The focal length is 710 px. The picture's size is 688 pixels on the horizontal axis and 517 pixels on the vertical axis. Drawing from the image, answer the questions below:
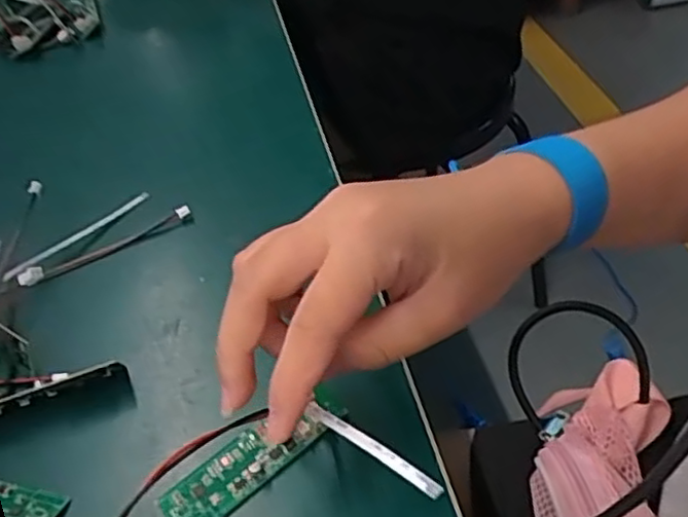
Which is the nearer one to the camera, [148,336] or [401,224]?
[401,224]

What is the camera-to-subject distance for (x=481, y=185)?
25.8cm

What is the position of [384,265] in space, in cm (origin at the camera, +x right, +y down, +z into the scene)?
(1.3, 0.2, 22.5)

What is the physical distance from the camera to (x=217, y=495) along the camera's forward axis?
280 millimetres

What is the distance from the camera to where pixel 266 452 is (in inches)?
11.43

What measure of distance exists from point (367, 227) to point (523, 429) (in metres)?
0.274

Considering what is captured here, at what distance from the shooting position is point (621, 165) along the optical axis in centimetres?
28.1

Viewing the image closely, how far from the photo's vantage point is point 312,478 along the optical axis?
289 millimetres

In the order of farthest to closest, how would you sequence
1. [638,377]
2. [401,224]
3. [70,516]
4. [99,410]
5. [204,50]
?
[204,50] > [638,377] > [99,410] > [70,516] > [401,224]

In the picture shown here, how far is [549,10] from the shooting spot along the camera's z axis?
1.823 m

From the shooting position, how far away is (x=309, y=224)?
0.242 m

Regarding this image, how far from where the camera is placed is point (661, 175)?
282 millimetres

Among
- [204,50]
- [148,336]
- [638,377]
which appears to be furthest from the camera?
[204,50]

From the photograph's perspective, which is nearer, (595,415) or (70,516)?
(70,516)

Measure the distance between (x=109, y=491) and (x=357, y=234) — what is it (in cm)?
15.8

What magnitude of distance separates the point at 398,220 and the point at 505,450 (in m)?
0.255

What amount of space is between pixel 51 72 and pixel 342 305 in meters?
0.432

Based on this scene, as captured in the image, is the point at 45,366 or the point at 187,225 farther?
the point at 187,225

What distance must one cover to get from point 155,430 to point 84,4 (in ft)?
1.408

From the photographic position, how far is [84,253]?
0.391 m

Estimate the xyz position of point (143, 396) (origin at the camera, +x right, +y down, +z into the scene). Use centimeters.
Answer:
(-9.2, 6.3, 32.2)

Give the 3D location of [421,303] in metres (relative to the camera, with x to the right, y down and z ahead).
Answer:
(0.026, 0.015, 0.238)

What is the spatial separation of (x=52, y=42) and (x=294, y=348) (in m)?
0.461
